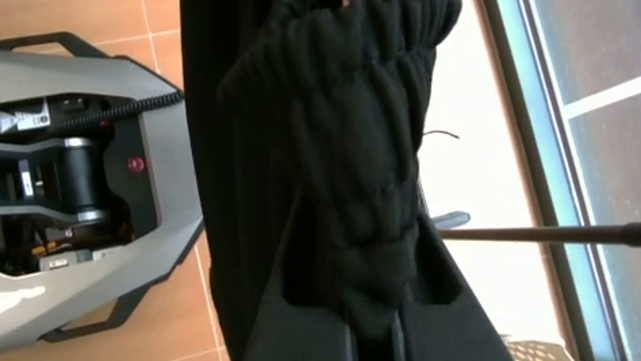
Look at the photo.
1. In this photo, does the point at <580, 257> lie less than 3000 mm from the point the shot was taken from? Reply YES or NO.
YES.
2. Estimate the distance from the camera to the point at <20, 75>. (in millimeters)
Approximately 883 mm.
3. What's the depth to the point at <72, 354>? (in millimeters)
Approximately 1072 mm.
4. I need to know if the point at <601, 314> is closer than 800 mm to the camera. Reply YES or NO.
NO.
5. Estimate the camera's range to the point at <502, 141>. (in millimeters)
Approximately 1204 mm.
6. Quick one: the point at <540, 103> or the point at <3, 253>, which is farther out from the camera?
The point at <540, 103>.
